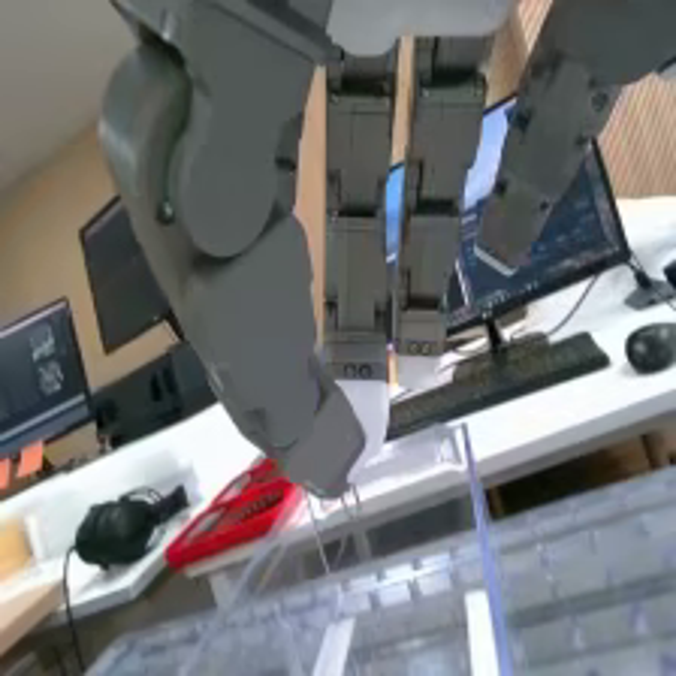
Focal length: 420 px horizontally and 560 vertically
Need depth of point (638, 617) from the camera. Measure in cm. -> ~16.7 centimetres
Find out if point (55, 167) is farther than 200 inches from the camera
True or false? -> false
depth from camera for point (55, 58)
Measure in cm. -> ~255.3 centimetres
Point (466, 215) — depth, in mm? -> ~871 millimetres
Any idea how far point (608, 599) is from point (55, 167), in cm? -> ~383.7 centimetres
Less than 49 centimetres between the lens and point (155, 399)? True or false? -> false
